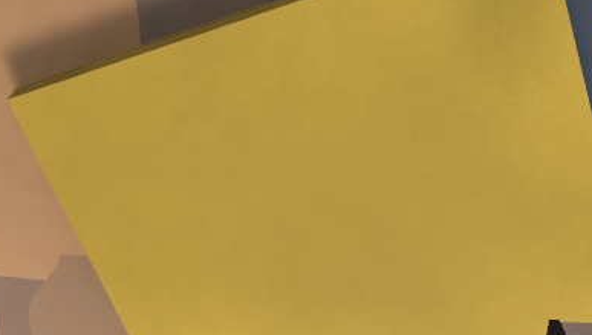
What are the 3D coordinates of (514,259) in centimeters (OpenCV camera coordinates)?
(3.6, 1.5, 14.6)

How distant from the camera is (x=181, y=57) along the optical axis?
0.130 metres

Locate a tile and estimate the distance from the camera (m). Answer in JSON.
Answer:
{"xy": [348, 202], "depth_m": 0.141}

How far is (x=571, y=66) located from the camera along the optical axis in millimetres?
130

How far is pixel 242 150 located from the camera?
137 millimetres

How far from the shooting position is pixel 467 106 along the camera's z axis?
0.438 feet

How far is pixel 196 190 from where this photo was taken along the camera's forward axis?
0.461 feet

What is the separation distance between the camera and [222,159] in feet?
0.453

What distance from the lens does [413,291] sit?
0.489 ft

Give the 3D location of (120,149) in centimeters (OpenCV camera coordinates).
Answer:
(-2.8, -0.3, 13.7)

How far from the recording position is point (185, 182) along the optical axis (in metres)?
0.140
